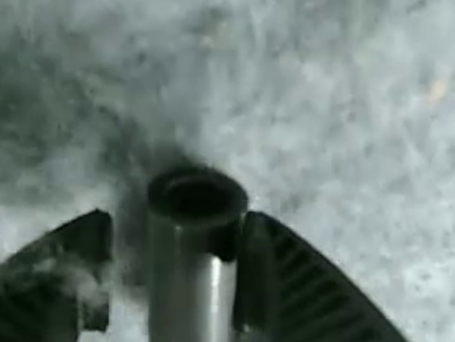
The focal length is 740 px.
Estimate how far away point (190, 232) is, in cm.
11.3
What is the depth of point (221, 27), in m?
0.123
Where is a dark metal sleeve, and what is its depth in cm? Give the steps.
Pixel: (197, 268)
Endpoints: (149, 270), (236, 270)
Apparent size = 236 − 149 = 87 px
Physical size ≈ 1.4 cm
Distance from the camera = focal length × physical size ÷ apparent size = 740 × 1.4 ÷ 87 = 11.9 cm
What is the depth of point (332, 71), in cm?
12.7
